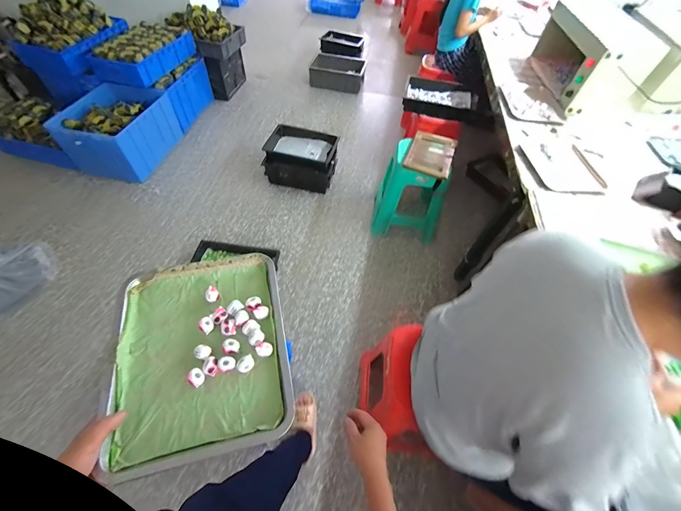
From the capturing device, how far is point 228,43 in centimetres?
226.0

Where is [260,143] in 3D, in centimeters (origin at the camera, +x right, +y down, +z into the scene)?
(-58.2, -81.4, 214.8)

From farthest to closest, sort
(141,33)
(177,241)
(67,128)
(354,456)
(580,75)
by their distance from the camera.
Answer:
1. (141,33)
2. (67,128)
3. (177,241)
4. (580,75)
5. (354,456)

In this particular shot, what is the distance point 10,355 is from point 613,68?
9.263 ft

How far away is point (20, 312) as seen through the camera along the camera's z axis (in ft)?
4.615

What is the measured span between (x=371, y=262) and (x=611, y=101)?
1294 mm

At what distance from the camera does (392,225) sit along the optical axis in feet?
5.984

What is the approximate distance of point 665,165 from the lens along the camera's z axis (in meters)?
1.133

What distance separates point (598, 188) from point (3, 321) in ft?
8.417

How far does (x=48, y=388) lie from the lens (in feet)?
3.995

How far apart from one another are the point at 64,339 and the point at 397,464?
1.542m

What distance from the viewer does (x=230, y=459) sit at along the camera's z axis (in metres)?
1.095

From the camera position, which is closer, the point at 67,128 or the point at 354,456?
the point at 354,456

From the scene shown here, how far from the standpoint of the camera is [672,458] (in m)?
0.573

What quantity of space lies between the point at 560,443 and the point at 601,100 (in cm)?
154.3

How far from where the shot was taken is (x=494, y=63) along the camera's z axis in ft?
5.214

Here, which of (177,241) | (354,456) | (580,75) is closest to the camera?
(354,456)

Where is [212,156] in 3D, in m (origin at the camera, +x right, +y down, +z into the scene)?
(-0.900, -0.699, 2.077)

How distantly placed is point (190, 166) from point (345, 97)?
1428mm

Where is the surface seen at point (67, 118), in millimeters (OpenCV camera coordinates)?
(-1713, -862, 1849)

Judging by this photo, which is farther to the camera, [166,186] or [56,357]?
[166,186]

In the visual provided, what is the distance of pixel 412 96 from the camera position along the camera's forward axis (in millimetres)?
1760

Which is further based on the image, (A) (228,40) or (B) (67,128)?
(A) (228,40)
